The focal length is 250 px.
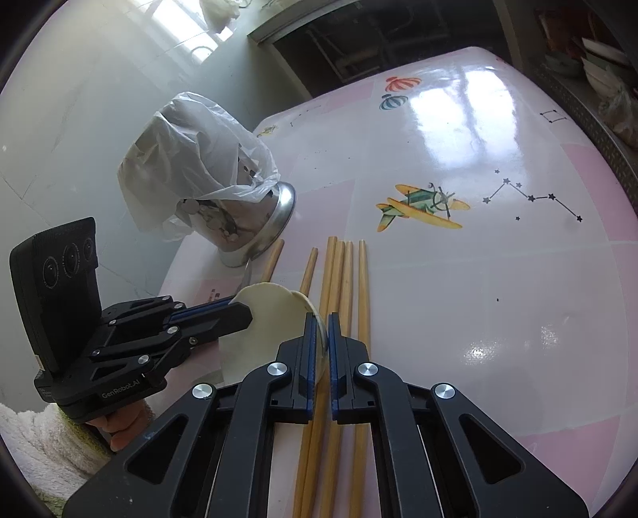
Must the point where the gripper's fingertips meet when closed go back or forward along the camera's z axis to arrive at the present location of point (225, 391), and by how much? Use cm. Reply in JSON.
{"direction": "back", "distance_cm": 5.9}

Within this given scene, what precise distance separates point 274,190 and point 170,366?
7.75 inches

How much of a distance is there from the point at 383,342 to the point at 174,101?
236 millimetres

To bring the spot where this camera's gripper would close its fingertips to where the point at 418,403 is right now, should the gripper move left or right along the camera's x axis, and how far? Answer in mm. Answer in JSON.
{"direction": "right", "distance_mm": 29}

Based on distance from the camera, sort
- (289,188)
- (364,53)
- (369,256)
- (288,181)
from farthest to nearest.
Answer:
1. (364,53)
2. (288,181)
3. (289,188)
4. (369,256)

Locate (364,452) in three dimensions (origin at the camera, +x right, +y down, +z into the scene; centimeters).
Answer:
(2.1, 10.2, 10.1)

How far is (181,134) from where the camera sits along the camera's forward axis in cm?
14.1

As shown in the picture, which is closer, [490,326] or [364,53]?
[490,326]

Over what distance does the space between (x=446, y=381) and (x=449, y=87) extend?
1.077 ft

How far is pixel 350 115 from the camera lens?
30.6 centimetres

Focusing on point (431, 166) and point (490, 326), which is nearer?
point (490, 326)

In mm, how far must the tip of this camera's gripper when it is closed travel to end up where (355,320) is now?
27

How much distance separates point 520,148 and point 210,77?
945 millimetres

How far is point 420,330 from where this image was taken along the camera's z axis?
127mm

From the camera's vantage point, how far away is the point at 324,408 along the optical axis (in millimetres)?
125

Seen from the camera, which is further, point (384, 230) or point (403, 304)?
point (384, 230)

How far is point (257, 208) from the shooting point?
0.227 m

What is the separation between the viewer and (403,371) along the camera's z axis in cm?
11.9

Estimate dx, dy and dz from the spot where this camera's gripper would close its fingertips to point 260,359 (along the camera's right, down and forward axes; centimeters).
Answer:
(-4.3, 2.5, 1.3)

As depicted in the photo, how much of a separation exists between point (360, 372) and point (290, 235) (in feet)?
0.566

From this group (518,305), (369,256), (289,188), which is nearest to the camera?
(518,305)

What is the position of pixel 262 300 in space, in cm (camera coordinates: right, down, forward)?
(-3.9, 2.3, 14.6)

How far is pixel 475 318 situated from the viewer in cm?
11.2

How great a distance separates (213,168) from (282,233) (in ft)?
0.311

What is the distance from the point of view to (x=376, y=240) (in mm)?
175

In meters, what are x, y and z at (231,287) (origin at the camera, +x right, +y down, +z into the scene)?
(-0.098, 0.026, 0.240)

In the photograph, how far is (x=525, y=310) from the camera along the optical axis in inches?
3.79
